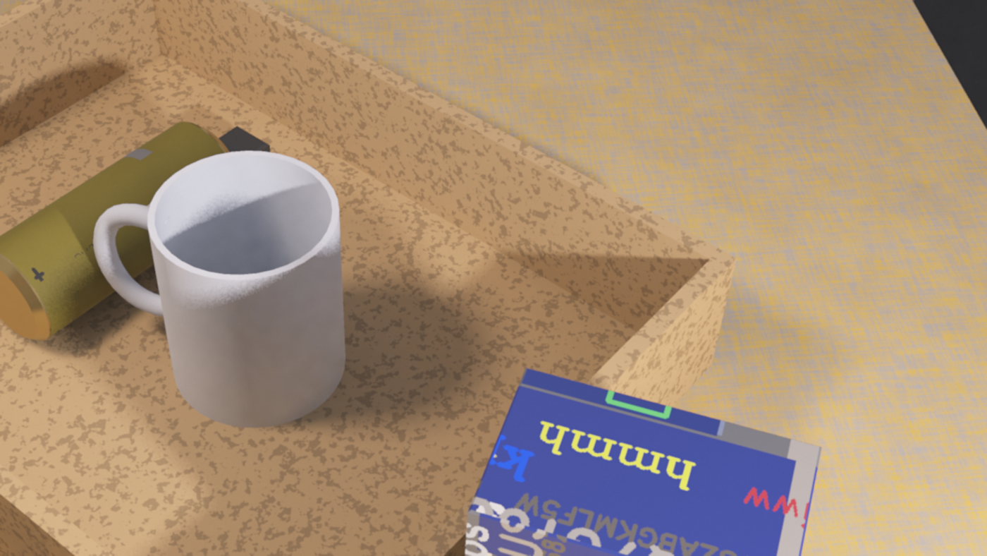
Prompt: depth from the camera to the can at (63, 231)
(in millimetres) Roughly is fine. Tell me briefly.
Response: Close to 676 mm.

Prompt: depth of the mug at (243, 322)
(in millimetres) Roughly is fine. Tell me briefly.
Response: Close to 613 mm.

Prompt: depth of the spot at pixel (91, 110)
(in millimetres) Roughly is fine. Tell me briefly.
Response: Close to 821 mm.

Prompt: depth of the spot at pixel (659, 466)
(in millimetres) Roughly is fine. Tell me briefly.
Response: Close to 452 mm.

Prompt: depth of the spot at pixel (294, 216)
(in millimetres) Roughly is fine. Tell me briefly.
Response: Close to 672 mm.

